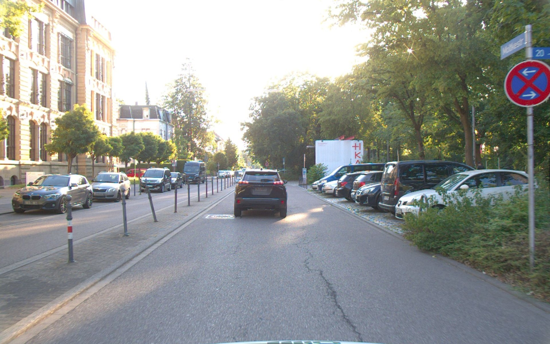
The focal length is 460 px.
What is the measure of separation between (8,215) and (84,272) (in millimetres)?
12496

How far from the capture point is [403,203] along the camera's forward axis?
12706 mm

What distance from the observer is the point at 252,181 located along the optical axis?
14500 millimetres

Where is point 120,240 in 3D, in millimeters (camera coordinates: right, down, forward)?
(-3396, 1456, 9849)

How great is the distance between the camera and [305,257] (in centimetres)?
838

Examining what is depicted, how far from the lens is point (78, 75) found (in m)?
51.2

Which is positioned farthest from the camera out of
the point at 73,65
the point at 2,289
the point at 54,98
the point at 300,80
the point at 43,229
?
the point at 300,80

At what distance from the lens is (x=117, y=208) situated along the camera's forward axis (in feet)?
67.3

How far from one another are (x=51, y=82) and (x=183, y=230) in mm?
39424

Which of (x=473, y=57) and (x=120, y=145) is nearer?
(x=473, y=57)

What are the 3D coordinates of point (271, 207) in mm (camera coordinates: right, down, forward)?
(-240, 1150, 14454)

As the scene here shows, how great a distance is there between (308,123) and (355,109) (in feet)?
85.6

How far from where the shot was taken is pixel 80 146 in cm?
3562

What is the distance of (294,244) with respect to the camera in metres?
9.76

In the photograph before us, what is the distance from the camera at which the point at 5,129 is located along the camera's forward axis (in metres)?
24.4

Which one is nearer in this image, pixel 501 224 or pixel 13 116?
pixel 501 224

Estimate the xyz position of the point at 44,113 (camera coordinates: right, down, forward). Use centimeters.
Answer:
(-2221, -500, 4369)

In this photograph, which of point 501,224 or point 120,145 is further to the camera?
point 120,145

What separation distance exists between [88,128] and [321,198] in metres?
20.0

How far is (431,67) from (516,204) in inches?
430

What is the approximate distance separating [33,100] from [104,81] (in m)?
16.6

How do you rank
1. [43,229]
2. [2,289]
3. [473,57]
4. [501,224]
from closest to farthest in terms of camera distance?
[2,289] < [501,224] < [43,229] < [473,57]

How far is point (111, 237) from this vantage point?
1040 centimetres
